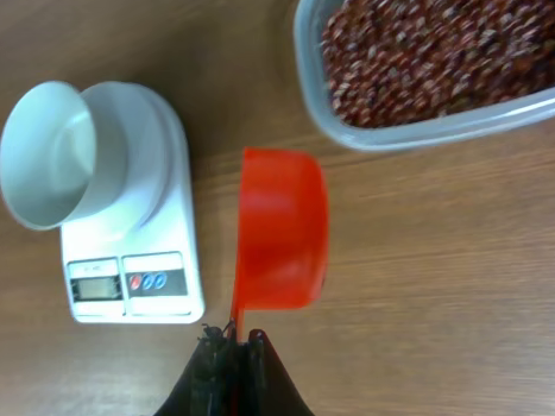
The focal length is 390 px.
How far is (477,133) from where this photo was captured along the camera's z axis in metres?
0.202

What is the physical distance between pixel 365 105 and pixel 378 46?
3.5 centimetres

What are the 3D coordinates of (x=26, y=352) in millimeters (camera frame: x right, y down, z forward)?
(-288, 166, 416)

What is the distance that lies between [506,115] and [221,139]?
0.694 ft

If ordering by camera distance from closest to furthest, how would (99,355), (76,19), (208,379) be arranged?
(208,379) < (99,355) < (76,19)

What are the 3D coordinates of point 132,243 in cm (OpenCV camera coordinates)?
(-13.0, 3.1, 33.6)

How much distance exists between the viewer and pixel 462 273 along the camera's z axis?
0.263m

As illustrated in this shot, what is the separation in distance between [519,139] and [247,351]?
247mm

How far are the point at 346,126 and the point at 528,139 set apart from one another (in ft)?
0.400

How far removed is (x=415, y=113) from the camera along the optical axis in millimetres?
230

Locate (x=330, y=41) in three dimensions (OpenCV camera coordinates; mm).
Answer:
(33, -104, 244)

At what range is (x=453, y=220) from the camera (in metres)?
0.266

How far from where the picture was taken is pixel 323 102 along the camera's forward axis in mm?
229

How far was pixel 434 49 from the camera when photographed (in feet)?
0.749

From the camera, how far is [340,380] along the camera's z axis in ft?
0.948

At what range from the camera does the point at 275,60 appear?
0.319 meters

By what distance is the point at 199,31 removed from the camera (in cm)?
34.7

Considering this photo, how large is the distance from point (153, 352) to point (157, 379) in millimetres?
25

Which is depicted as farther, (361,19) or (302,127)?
(302,127)

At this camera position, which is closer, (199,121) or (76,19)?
(199,121)

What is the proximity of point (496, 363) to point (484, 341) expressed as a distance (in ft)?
0.046

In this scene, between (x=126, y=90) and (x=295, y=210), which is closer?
(x=295, y=210)

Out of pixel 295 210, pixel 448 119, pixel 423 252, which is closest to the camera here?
pixel 295 210
